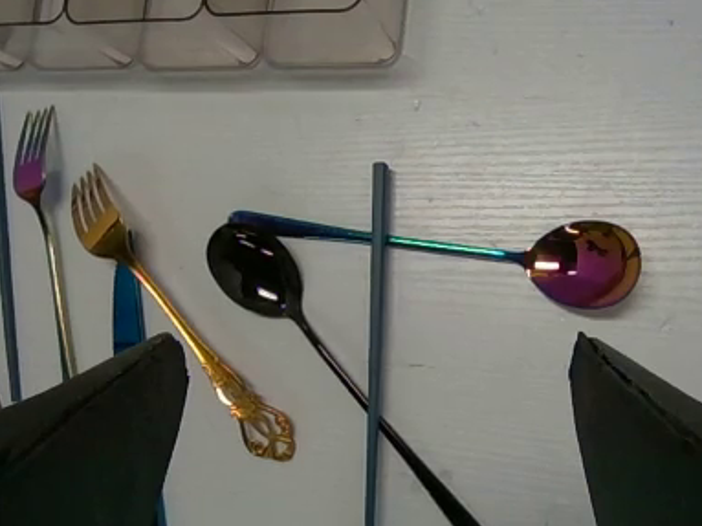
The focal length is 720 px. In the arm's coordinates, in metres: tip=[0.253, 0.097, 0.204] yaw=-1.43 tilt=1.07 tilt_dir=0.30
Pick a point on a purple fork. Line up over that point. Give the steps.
Purple fork: at (30, 175)
Going straight down, the gripper lands at: (509, 373)
Error right in the image ≈ -0.265 m
Error up in the image ≈ 0.108 m
Image right, in the arm's axes = (cos(yaw), sin(yaw)) = (cos(-1.43), sin(-1.43)) = (0.140, -0.990)
Image up, in the arm's axes = (-sin(yaw), cos(yaw)) = (0.990, 0.140)
Move = error right * image right + error up * image up = -0.265 * (0.140, -0.990) + 0.108 * (0.990, 0.140) = (0.070, 0.277) m
Target = tip + move = (0.253, 0.097) + (0.070, 0.277) = (0.323, 0.374) m
Distance to move = sqrt(0.070^2 + 0.277^2) = 0.286 m
Lined up before the move (within 0.02 m)? 0.286 >= 0.02, so no
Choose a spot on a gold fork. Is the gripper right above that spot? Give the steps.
Gold fork: at (266, 427)
Going straight down, the gripper lands at: (509, 373)
Error right in the image ≈ -0.123 m
Error up in the image ≈ -0.028 m
Image right, in the arm's axes = (cos(yaw), sin(yaw)) = (cos(-1.43), sin(-1.43)) = (0.140, -0.990)
Image up, in the arm's axes = (-sin(yaw), cos(yaw)) = (0.990, 0.140)
Move = error right * image right + error up * image up = -0.123 * (0.140, -0.990) + (-0.028) * (0.990, 0.140) = (-0.045, 0.118) m
Target = tip + move = (0.253, 0.097) + (-0.045, 0.118) = (0.208, 0.215) m
Distance to move = sqrt((-0.045)^2 + 0.118^2) = 0.126 m
Lined up (within 0.02 m)? 0.126 >= 0.02, so no
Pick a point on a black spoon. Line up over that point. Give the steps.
Black spoon: at (253, 266)
Going straight down, the gripper lands at: (509, 373)
Error right in the image ≈ -0.123 m
Error up in the image ≈ 0.051 m
Image right, in the arm's axes = (cos(yaw), sin(yaw)) = (cos(-1.43), sin(-1.43)) = (0.140, -0.990)
Image up, in the arm's axes = (-sin(yaw), cos(yaw)) = (0.990, 0.140)
Move = error right * image right + error up * image up = -0.123 * (0.140, -0.990) + 0.051 * (0.990, 0.140) = (0.033, 0.129) m
Target = tip + move = (0.253, 0.097) + (0.033, 0.129) = (0.286, 0.226) m
Distance to move = sqrt(0.033^2 + 0.129^2) = 0.133 m
Lined up before the move (within 0.02 m)? 0.133 >= 0.02, so no
